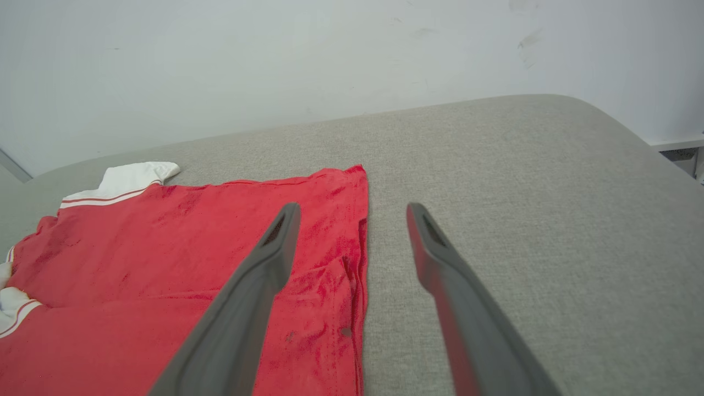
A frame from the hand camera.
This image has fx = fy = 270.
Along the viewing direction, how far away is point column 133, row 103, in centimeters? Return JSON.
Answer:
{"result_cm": 64.9}
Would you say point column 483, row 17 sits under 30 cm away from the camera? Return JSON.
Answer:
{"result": false}
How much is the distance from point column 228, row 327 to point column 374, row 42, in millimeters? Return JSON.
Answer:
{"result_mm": 590}
